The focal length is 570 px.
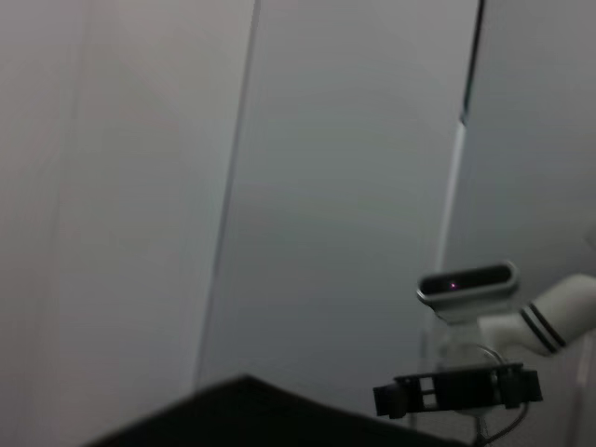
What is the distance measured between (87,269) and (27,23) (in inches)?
11.49

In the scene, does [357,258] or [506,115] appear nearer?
[357,258]

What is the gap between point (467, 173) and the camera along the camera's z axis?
139.4 cm

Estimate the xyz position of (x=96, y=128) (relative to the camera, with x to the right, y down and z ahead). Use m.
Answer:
(-0.242, -0.120, 0.707)

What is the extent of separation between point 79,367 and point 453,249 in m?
0.955

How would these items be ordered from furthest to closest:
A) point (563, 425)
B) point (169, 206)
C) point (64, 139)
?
1. point (563, 425)
2. point (169, 206)
3. point (64, 139)

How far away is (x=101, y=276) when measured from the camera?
29.19 inches

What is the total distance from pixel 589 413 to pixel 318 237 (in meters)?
0.804

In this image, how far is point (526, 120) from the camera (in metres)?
1.393

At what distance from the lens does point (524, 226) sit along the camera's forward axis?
1382 mm

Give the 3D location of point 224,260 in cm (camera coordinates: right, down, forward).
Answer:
(-11.4, 5.9, 96.4)

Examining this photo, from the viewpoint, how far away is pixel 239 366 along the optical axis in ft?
3.155

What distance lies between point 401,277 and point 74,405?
531 mm

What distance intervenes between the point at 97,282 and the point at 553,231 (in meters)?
1.089

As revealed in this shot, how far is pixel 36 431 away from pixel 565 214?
1.216m

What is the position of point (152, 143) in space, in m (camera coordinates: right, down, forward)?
(-0.196, -0.116, 0.801)

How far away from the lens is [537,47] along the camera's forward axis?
1403mm

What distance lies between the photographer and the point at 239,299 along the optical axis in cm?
96.2

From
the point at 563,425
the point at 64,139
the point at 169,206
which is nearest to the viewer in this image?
the point at 64,139

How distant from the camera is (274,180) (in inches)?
37.86

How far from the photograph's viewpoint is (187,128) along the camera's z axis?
2.854ft

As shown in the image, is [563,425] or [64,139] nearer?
[64,139]

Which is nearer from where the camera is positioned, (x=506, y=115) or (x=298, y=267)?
(x=298, y=267)
